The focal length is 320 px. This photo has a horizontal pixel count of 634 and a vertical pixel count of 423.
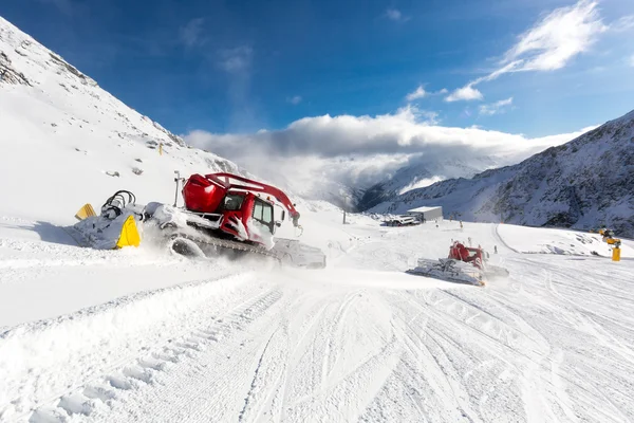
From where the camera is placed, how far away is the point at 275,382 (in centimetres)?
304

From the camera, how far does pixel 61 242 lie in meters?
8.20

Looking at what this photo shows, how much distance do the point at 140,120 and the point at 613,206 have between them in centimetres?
9629

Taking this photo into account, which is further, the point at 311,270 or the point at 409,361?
the point at 311,270

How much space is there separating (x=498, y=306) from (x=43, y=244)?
32.8 feet

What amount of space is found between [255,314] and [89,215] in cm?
894

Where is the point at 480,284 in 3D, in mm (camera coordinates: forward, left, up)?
(10219, -5173, -2327)

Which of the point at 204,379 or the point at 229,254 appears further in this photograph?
the point at 229,254

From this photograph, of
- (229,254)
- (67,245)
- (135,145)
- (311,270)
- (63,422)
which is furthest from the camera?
(135,145)

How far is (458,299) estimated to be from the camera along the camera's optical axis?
305 inches

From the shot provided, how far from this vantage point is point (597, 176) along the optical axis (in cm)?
7031

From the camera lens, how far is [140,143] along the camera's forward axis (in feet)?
117

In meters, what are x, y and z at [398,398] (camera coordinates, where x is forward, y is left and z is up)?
(2.96, -0.75, -1.71)

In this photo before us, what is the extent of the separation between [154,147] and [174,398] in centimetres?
3885

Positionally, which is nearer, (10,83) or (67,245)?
(67,245)

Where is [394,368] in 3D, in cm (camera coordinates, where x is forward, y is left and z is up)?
(361, -87, -176)

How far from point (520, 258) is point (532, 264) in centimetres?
393

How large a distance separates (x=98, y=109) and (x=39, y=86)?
7.89 m

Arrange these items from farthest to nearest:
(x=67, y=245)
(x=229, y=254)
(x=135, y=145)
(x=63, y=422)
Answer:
1. (x=135, y=145)
2. (x=229, y=254)
3. (x=67, y=245)
4. (x=63, y=422)

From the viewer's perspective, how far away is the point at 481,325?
5.66 meters

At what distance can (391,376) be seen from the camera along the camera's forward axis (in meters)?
3.38

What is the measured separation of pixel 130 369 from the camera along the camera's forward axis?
296 centimetres

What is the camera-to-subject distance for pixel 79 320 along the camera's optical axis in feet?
10.6
